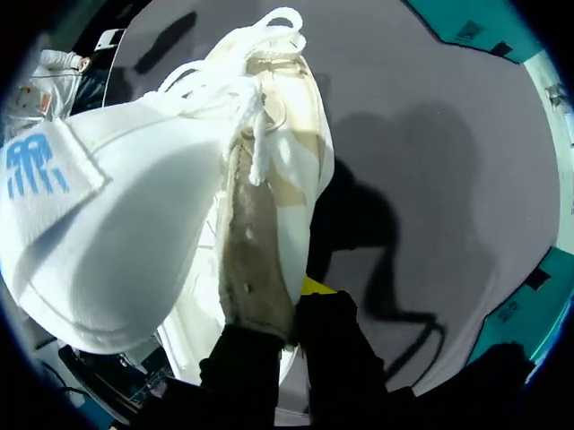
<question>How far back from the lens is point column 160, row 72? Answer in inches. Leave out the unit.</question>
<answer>7.4</answer>
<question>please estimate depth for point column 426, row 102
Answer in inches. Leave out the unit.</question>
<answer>5.2</answer>
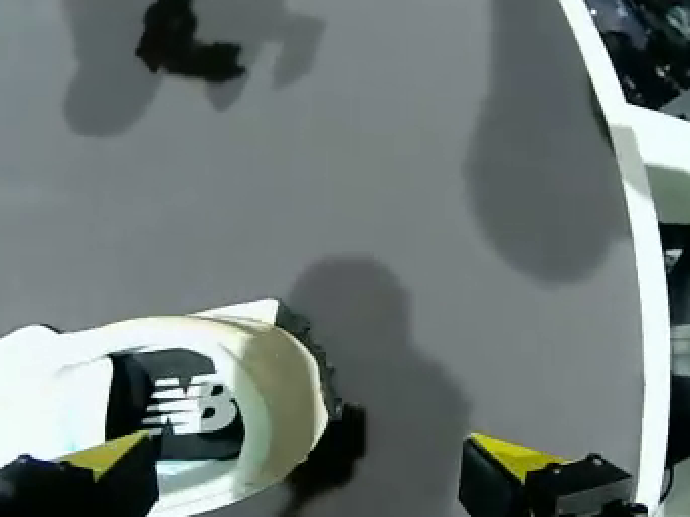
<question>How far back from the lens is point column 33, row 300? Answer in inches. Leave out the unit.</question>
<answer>8.8</answer>
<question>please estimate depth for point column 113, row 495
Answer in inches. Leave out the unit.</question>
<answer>2.8</answer>
